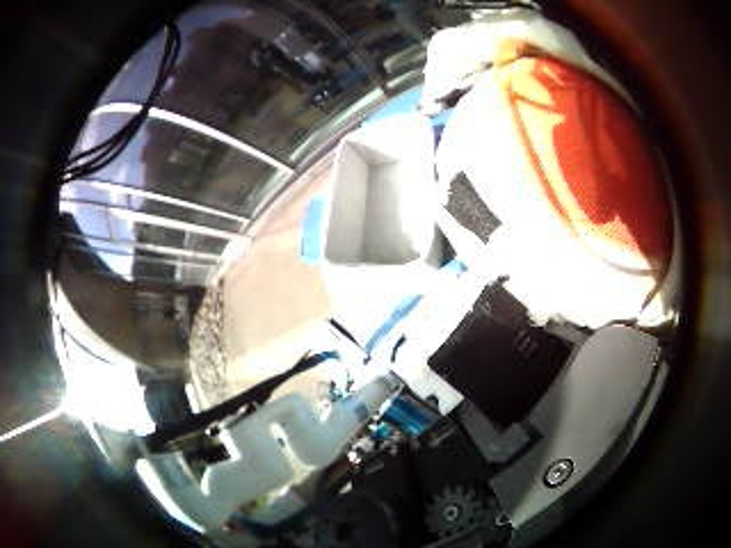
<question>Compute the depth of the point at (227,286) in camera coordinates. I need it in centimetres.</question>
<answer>302.5 cm</answer>
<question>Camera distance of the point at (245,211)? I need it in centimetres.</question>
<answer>211.9 cm</answer>
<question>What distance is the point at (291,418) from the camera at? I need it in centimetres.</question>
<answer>26.5 cm</answer>
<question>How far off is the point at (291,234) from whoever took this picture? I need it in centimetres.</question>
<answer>194.9 cm</answer>
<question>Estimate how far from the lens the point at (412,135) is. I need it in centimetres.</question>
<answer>33.4 cm</answer>
